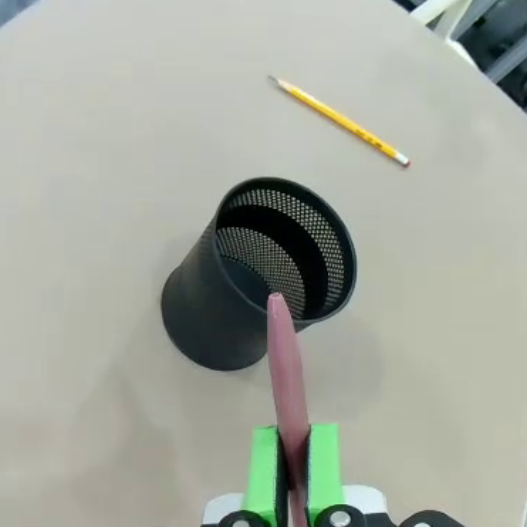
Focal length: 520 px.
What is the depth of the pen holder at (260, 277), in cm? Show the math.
Actual span ≈ 12.5 cm
Edge pixels: (204, 366), (320, 199)
Span in pixels = sqrt((320 - 204)^2 + (366 - 199)^2) = 203 px
Distance = focal length * actual span / span in pixels = 520 * 12.5 / 203 = 32.0 cm
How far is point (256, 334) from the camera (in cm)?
27.1
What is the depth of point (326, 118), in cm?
45.4
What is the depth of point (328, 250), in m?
0.291
